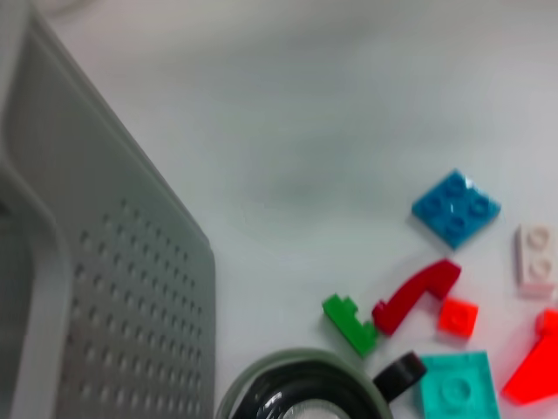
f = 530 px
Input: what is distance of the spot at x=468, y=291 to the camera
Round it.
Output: 10 inches
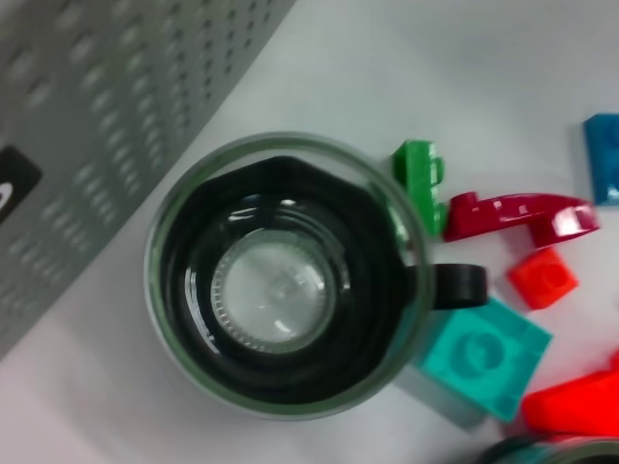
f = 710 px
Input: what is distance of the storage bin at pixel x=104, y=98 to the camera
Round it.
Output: 5 inches
